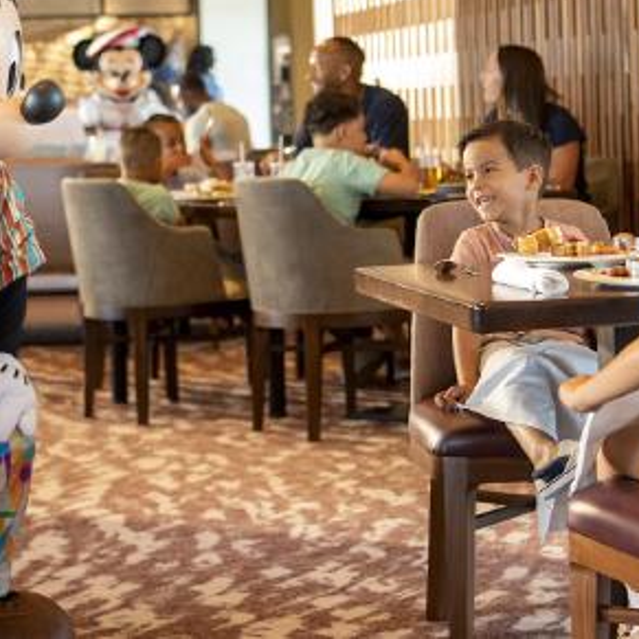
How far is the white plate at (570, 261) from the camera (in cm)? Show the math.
Edges: (497, 261), (623, 262)
Real size ≈ 21.4 cm
Size in the image = sqrt((623 - 497)^2 + (262 - 261)^2) = 126 px
Focal length ≈ 1900 px
Depth = focal length * real size / size in the image = 1900 * 21.4 / 126 = 322.7 cm
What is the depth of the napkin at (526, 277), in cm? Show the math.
Edges: (493, 267), (569, 287)
Real size ≈ 12.2 cm
Size in the image = sqrt((569 - 493)^2 + (287 - 267)^2) = 79 px
Depth = focal length * real size / size in the image = 1900 * 12.2 / 79 = 293.4 cm
